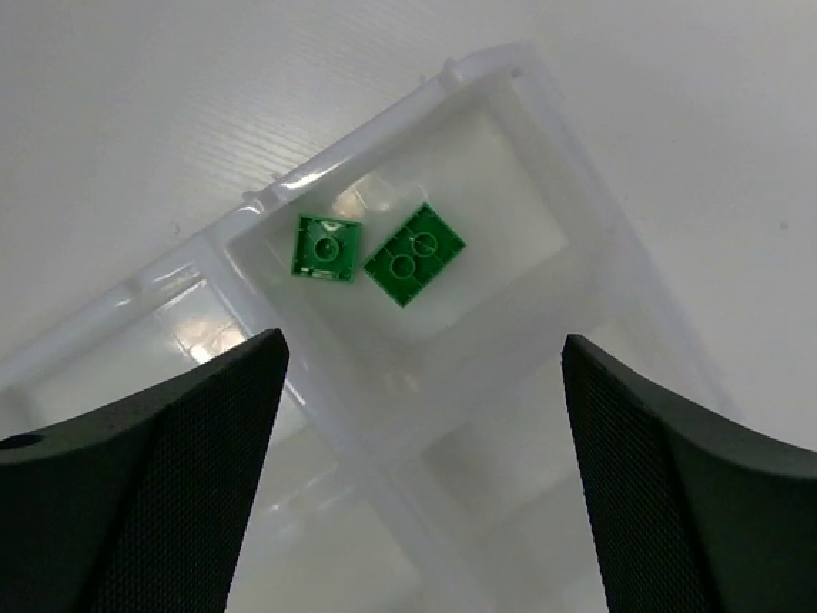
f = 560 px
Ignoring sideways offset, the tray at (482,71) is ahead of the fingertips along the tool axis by one hundred forty millimetres.
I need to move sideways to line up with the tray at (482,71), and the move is twenty-one millimetres right.
